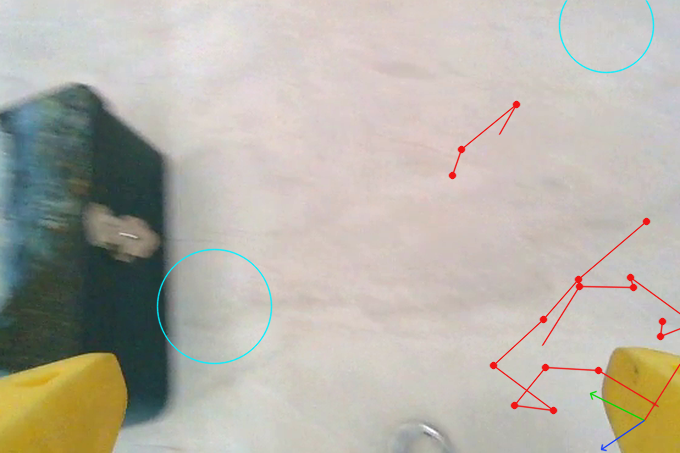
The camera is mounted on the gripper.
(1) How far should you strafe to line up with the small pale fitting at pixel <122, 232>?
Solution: 12.1 cm left
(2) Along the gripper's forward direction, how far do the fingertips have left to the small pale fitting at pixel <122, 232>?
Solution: 14.3 cm
